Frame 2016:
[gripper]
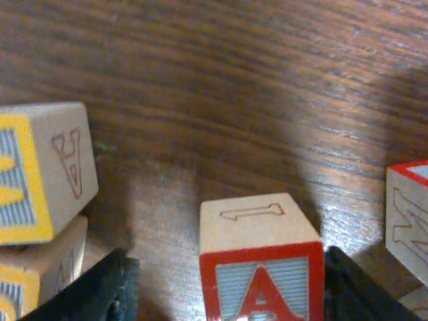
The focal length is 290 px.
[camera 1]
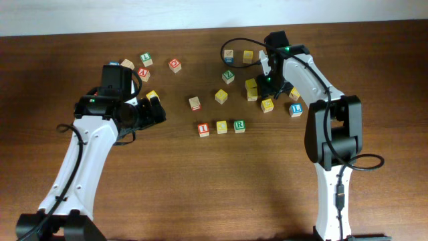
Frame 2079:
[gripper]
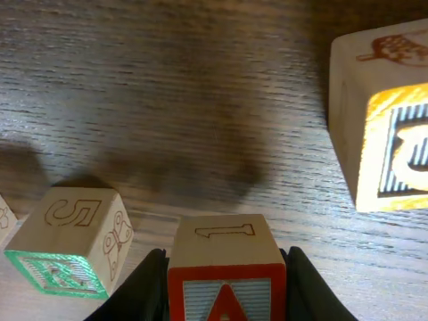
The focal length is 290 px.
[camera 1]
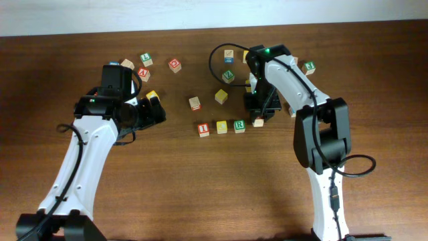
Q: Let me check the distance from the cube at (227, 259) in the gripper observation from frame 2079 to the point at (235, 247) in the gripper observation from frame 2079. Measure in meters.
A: 0.006 metres
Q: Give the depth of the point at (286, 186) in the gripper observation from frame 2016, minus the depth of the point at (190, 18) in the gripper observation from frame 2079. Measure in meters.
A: 0.025 metres
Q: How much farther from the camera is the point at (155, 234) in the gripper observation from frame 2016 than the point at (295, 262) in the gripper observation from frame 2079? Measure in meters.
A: 0.022 metres
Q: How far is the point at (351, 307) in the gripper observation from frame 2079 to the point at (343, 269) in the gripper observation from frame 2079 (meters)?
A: 0.037 metres
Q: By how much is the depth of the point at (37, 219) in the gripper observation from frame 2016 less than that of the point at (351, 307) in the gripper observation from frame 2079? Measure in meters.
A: 0.089 metres
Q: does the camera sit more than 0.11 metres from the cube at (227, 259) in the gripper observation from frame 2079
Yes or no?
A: No
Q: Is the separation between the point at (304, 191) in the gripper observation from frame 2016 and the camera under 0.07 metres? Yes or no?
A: No
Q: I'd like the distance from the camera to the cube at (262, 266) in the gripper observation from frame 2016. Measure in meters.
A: 0.069 metres
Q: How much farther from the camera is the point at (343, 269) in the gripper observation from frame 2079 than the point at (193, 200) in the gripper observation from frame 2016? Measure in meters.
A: 0.035 metres
